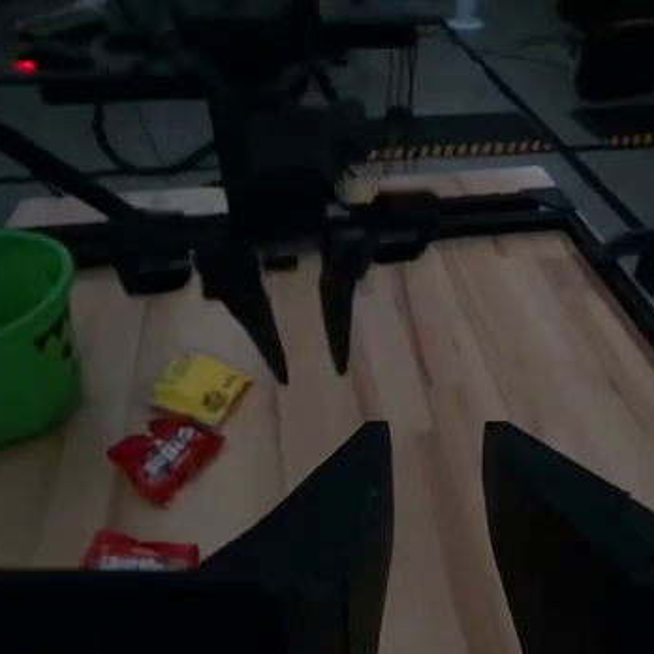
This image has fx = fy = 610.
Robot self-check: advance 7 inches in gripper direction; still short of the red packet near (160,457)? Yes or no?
Yes
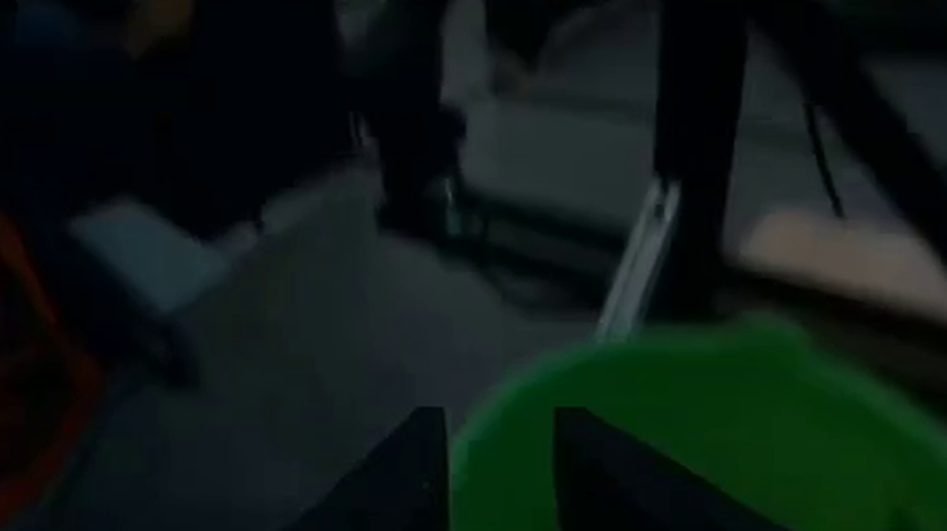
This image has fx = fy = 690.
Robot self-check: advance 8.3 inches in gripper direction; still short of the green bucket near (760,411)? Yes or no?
No
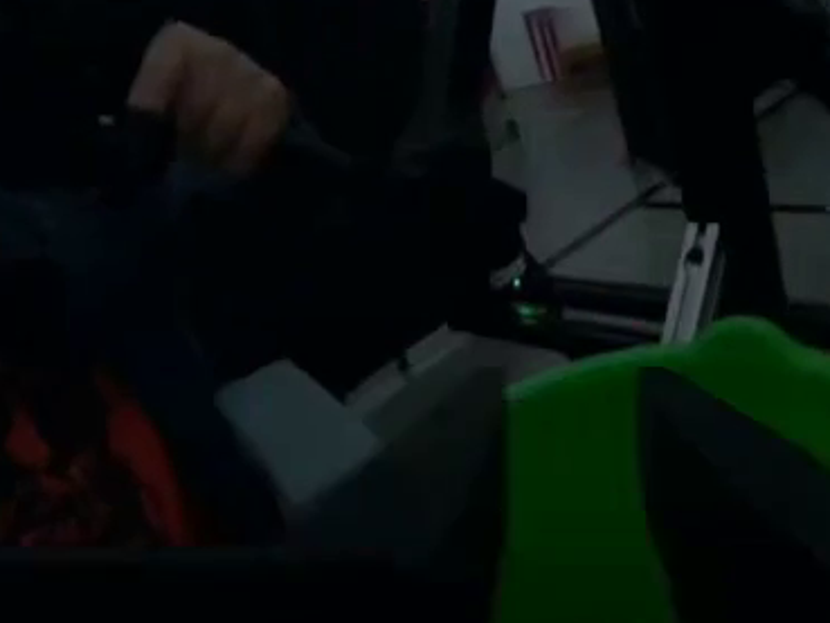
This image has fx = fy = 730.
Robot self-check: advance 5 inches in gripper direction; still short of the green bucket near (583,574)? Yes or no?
No
